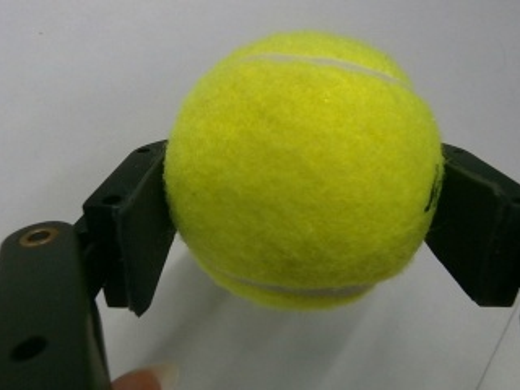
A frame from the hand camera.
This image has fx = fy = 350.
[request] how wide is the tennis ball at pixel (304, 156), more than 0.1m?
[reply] No.
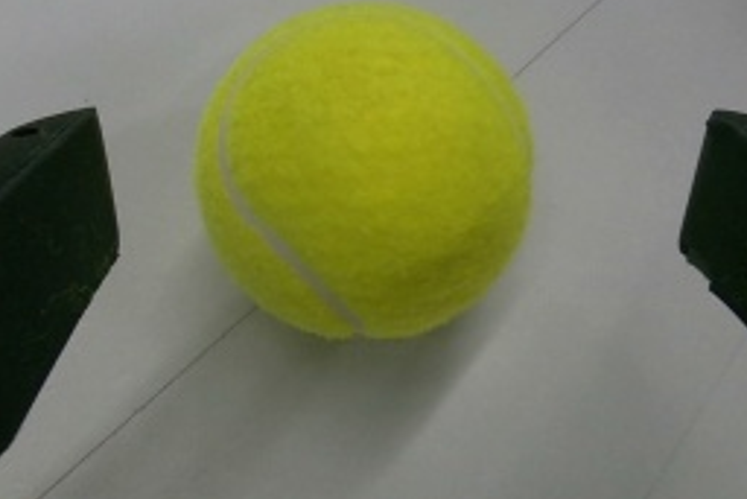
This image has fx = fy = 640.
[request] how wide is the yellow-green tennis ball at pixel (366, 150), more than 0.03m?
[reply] Yes.
